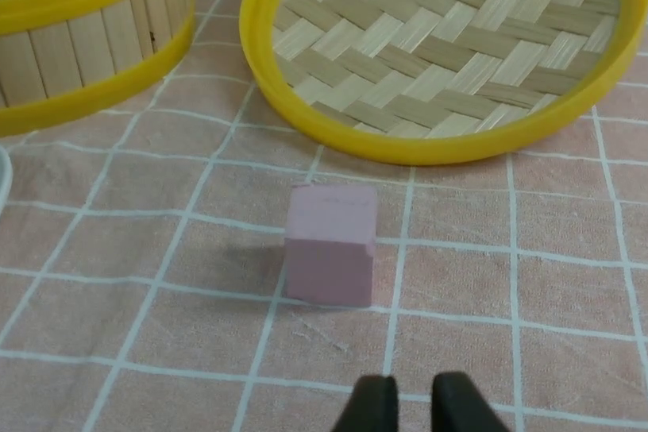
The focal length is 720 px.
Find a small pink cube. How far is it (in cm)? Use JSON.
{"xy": [333, 210], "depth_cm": 27.9}
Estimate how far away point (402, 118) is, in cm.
37.0
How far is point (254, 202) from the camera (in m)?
0.333
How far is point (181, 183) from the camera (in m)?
0.342
